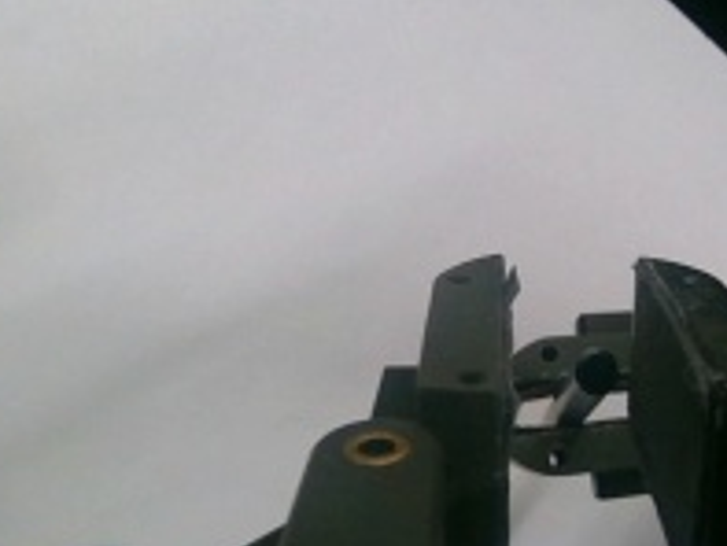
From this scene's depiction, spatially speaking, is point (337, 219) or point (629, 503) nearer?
point (629, 503)

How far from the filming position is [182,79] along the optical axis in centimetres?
31.0

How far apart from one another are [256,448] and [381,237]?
0.325ft

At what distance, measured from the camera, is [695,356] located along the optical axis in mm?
79

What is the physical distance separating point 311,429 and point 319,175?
0.343 feet

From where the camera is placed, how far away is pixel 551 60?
1.367ft

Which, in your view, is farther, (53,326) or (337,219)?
(337,219)

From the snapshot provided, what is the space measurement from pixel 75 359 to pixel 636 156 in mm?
287

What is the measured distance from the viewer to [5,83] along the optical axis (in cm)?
28.0

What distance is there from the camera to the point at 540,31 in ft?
1.41

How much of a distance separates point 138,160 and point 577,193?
19.0cm

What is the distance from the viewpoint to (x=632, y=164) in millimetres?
393

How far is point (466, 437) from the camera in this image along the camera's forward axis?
80 mm

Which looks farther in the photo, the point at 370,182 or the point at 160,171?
the point at 370,182

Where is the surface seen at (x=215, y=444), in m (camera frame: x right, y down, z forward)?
(-0.040, 0.048, 0.232)

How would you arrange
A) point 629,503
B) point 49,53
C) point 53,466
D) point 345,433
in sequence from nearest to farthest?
point 345,433, point 53,466, point 629,503, point 49,53

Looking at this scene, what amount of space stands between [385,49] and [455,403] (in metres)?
0.31

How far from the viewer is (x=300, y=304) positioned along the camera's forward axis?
0.887 feet

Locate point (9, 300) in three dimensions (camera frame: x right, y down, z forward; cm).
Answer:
(-9.5, 0.8, 23.6)

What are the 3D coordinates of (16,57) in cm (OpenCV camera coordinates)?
(-11.2, -7.0, 28.8)

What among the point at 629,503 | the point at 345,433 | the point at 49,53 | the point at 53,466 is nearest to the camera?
the point at 345,433

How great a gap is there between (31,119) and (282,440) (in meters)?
0.13

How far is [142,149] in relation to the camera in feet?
0.93
